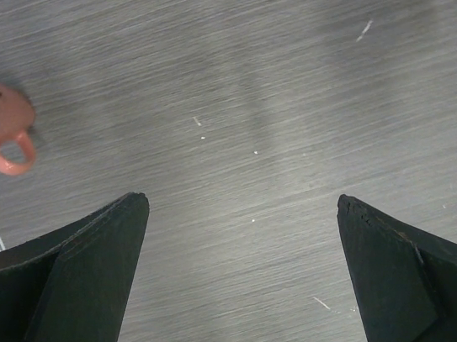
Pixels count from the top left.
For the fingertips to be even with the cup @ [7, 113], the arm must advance 12.8 centimeters.
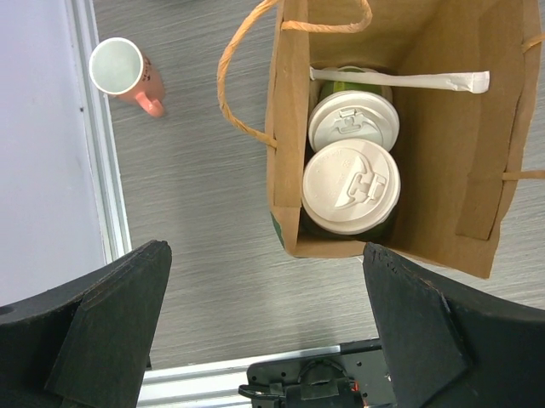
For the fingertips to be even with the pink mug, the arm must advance 32.2 centimeters.
